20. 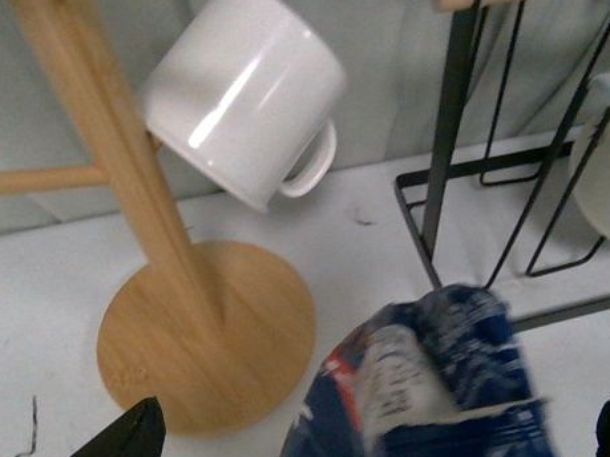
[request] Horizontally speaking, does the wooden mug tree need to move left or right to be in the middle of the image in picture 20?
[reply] right
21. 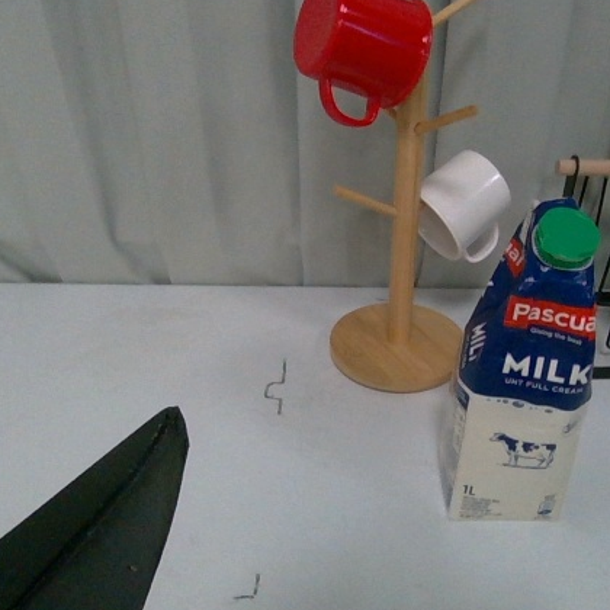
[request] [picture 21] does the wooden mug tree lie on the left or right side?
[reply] right
